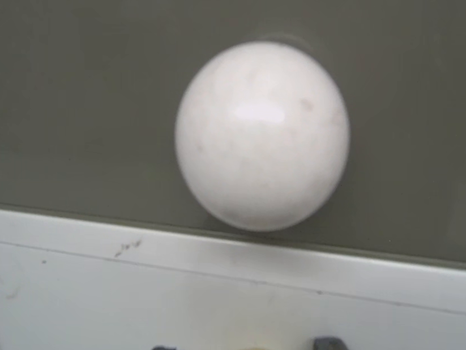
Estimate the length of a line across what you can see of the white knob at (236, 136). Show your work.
Physical size ≈ 2.9 cm
Edge pixels: (175, 136), (349, 136)
Size in the image = 349 − 175 = 174 px
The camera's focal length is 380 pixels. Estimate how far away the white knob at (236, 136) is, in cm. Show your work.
Distance from the camera = focal length × physical size / size in the image = 380 × 2.9 / 174 = 6.3 cm
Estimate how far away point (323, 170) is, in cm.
6.0
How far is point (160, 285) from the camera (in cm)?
9.6
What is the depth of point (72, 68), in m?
0.08
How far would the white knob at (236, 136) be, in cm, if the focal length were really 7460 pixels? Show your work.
Distance from the camera = focal length × physical size / size in the image = 7460 × 2.9 / 174 = 124.3 cm
